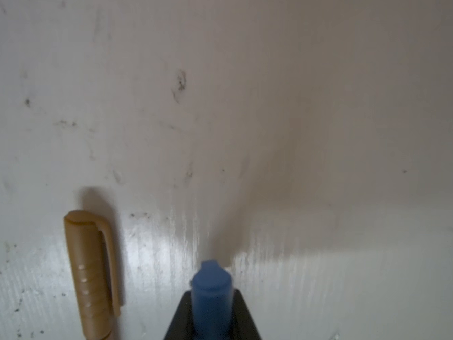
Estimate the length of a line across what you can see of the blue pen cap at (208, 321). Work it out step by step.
True size: about 1.2 cm
Opposite edges: (193, 321), (230, 321)
Size in pixels = 230 - 193 = 37 px
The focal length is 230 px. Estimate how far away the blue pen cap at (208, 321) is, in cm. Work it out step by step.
Distance = focal length * true size / size in pixels = 230 * 1.2 / 37 = 7.5 cm
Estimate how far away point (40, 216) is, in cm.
10.0
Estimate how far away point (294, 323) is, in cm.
12.0
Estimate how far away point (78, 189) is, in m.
0.097
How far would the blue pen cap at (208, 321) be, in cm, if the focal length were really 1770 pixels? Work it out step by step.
Distance = focal length * true size / size in pixels = 1770 * 1.2 / 37 = 57.4 cm
